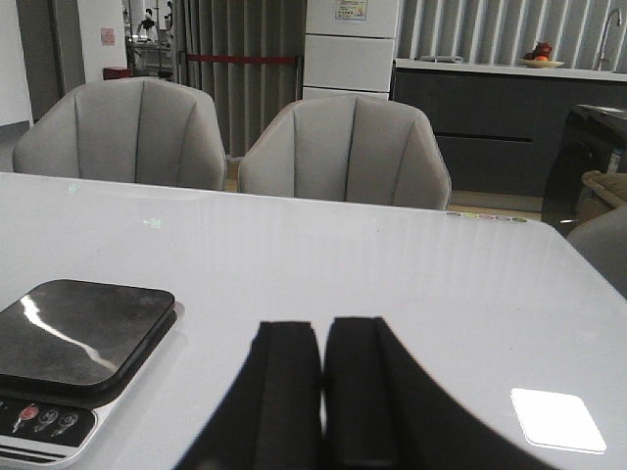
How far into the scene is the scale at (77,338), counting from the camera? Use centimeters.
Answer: approximately 39.1 cm
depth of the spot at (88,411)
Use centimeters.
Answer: approximately 33.4 cm
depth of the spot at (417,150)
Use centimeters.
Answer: approximately 107.3 cm
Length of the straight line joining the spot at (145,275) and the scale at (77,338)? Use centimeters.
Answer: approximately 19.2 cm
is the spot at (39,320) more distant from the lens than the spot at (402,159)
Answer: no
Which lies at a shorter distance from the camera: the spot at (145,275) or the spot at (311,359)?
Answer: the spot at (311,359)
